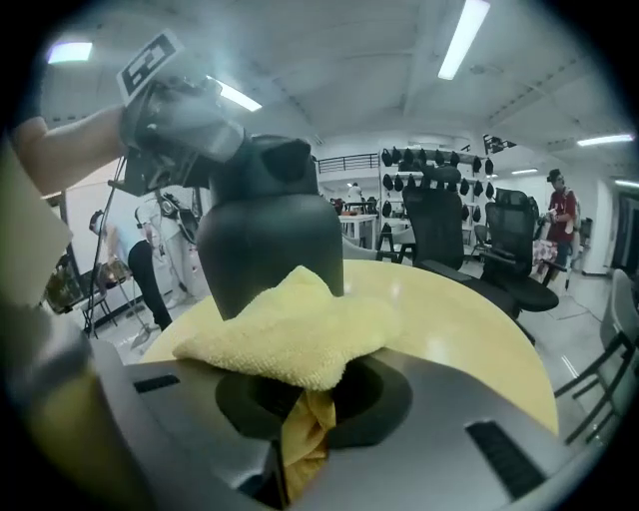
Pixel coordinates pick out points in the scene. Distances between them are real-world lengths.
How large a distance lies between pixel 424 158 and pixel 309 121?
7.961 feet

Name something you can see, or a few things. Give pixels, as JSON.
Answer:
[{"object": "cloth", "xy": [291, 335]}]

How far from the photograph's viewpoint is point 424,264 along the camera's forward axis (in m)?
0.595

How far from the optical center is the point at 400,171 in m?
2.057

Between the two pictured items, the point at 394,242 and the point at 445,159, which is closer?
the point at 394,242

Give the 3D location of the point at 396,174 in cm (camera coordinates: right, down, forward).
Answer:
(121.7, -133.4, 204.0)

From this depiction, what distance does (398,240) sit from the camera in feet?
4.532

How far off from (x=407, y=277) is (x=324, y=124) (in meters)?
3.883

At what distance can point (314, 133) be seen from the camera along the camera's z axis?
2.875 meters

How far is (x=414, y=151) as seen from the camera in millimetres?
1817

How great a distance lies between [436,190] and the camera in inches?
30.72

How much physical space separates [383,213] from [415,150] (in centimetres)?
115.1

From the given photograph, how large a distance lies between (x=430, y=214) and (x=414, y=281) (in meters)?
0.741

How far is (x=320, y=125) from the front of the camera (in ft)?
9.003

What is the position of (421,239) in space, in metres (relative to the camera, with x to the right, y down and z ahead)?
(0.581, -0.113, 0.758)

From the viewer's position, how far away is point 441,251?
0.768m
